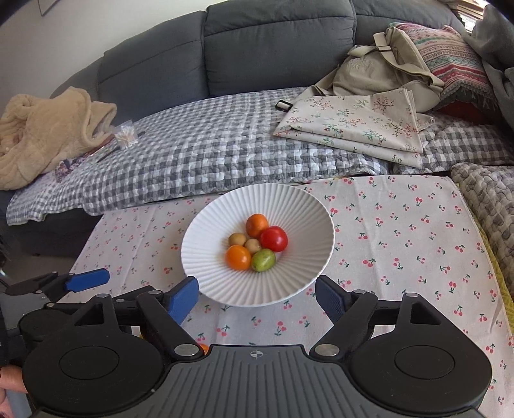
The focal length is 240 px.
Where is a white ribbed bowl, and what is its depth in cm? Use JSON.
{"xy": [208, 231], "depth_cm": 36.8}
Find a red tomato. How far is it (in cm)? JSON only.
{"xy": [274, 238], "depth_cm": 32.7}
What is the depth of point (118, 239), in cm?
45.3
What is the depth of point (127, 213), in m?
0.510
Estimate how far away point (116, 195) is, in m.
0.524
